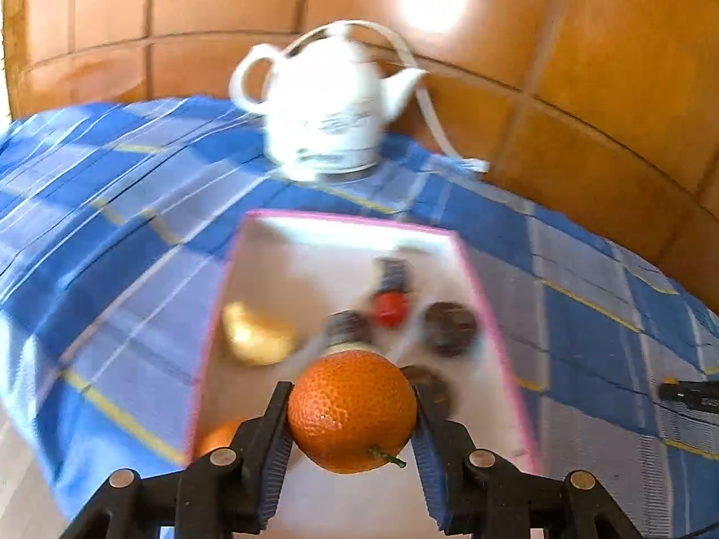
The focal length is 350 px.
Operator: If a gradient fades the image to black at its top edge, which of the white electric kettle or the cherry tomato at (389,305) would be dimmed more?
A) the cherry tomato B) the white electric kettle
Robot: B
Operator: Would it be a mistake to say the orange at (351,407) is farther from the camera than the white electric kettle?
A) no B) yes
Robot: B
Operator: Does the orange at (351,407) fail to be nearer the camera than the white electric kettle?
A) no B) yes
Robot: A
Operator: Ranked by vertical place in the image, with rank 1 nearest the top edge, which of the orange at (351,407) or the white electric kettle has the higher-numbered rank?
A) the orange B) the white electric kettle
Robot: A
